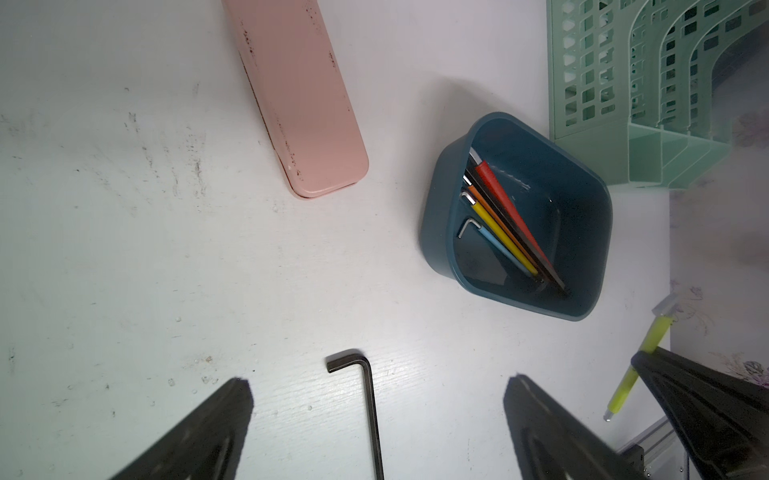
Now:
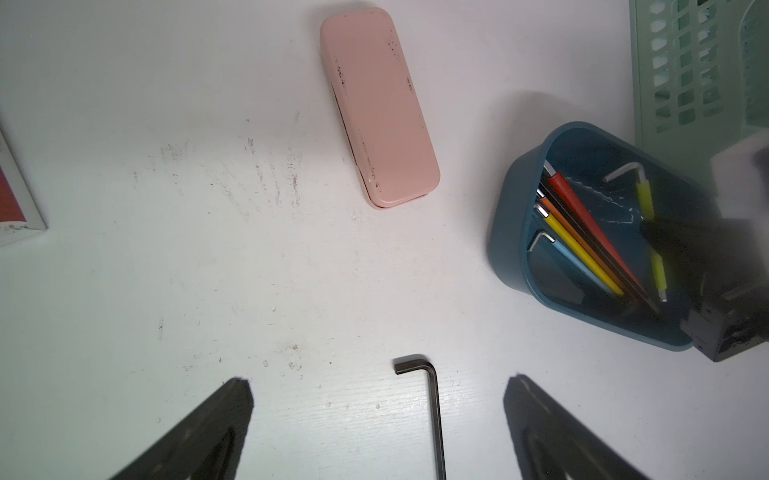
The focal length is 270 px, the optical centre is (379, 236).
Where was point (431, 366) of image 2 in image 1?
[366, 359]
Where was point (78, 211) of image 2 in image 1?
out of view
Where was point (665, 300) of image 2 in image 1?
[568, 276]
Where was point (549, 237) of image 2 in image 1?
[476, 223]
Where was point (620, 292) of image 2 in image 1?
[535, 271]
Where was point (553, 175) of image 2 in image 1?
[479, 164]
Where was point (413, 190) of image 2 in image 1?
[340, 179]
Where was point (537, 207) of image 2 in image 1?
[465, 194]
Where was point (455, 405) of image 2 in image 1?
[391, 393]
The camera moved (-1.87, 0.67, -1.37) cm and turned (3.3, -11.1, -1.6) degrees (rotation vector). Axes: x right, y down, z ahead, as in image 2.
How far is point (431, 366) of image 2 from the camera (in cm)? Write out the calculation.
Same point in image 1: (366, 359)
Lens distortion: small, but non-square pixels can throw off triangulation
Estimated depth ~ 27.0 cm
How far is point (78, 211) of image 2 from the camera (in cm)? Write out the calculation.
Same point in image 1: out of view, so can't triangulate
Estimated depth ~ 21.1 cm
